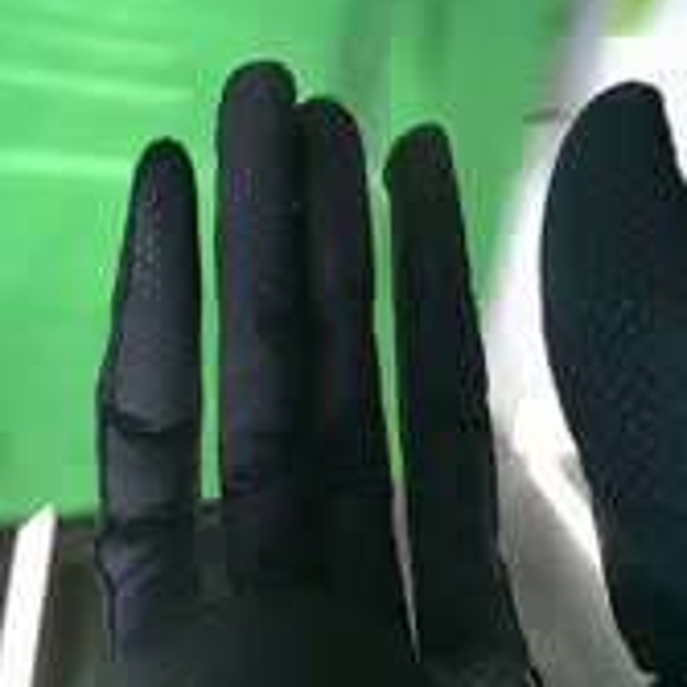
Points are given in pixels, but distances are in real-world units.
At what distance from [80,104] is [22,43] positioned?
0.117 metres

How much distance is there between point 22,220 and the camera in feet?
3.290

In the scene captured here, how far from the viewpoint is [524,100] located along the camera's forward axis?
1.336 metres

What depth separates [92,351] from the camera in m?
1.145

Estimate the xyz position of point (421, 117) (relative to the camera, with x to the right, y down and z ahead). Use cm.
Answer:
(20.7, -33.9, 125.3)

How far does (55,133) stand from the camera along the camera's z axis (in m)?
0.983

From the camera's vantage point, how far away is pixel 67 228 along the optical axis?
104.4 centimetres

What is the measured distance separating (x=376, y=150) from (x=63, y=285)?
2.608 ft

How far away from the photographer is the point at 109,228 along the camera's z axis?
107.9 centimetres

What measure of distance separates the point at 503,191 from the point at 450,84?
277mm

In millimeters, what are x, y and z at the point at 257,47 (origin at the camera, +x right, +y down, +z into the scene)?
(-201, -385, 1076)

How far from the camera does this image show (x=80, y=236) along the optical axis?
1.060 m

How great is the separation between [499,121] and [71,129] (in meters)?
1.090

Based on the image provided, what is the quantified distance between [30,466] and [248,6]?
2.809 feet

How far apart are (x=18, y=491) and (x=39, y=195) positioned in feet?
1.524

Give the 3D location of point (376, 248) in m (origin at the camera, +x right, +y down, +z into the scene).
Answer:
(0.093, -0.152, 1.344)

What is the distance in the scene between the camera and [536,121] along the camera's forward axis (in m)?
1.377

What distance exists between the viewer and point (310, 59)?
1.122 metres
